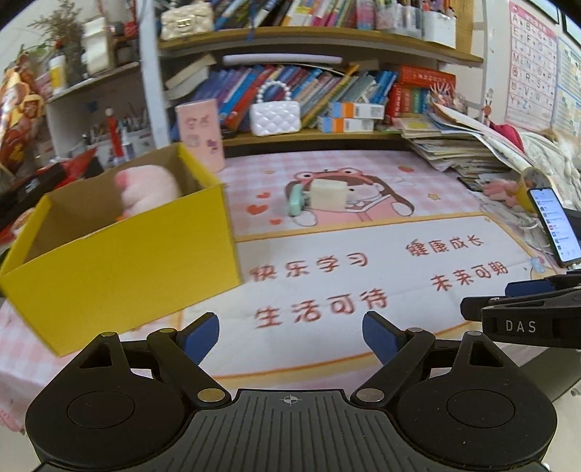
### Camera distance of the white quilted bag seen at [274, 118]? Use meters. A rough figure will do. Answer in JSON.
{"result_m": 0.62}

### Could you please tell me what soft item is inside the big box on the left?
A pink plush item.

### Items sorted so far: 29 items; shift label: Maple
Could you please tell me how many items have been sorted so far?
So far, 29 items have been sorted.

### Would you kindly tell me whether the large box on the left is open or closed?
The large box is open at the top.

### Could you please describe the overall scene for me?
A table with a patterned covering holds a large open box and a few small items, with shelves packed with books behind it. Papers are piled on the right, and dark gripper parts are visible along the bottom and right edges.

